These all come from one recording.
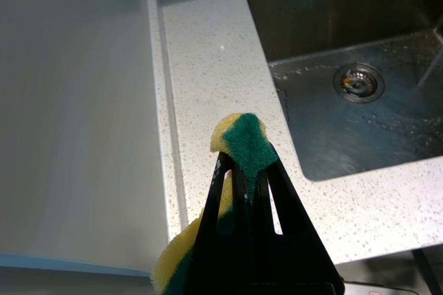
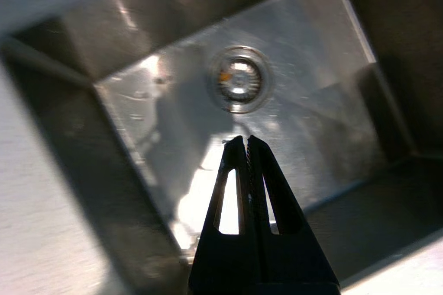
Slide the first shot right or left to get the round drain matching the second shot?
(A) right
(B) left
B
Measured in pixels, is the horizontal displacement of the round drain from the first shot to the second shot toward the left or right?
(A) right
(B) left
B
